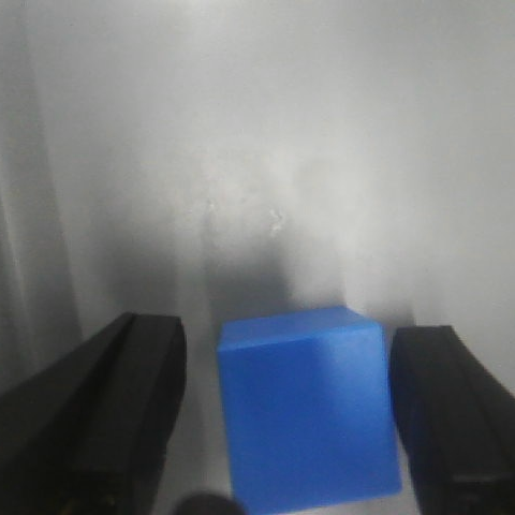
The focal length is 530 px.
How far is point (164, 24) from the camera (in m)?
0.14
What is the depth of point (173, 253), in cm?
13.7
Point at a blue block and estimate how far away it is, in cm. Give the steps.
Location: (308, 413)
Opposite edges: (225, 419), (390, 400)
Apparent span = sqrt((390 - 225)^2 + (419 - 400)^2) = 166 px
Actual span ≈ 3.4 cm
Distance = focal length * actual span / apparent span = 530 * 3.4 / 166 = 10.9 cm
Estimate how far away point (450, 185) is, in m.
0.14
